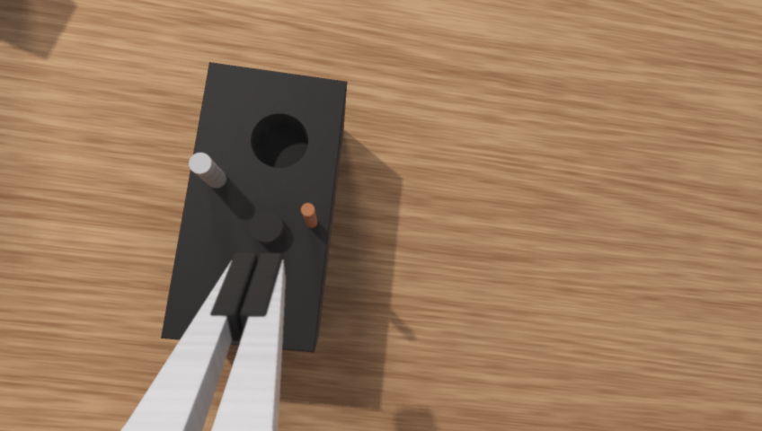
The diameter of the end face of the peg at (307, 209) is 0.5 centimetres.
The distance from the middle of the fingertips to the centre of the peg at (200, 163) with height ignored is 4.7 centimetres.
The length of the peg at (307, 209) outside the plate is 3.1 centimetres.
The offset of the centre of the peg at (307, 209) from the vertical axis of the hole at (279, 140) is 3.7 centimetres.
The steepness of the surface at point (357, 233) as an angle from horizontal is 0 degrees.
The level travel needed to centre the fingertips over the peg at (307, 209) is 2.4 centimetres.
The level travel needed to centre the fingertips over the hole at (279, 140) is 5.5 centimetres.
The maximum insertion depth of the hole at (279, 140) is 1.6 centimetres.
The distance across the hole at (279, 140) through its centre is 2.4 centimetres.
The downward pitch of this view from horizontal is 79 degrees.
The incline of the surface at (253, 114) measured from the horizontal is 0 degrees.
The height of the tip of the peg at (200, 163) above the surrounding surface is 2.5 centimetres.
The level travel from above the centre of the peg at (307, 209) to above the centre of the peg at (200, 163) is 4.3 centimetres.
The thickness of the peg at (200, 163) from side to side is 0.8 centimetres.
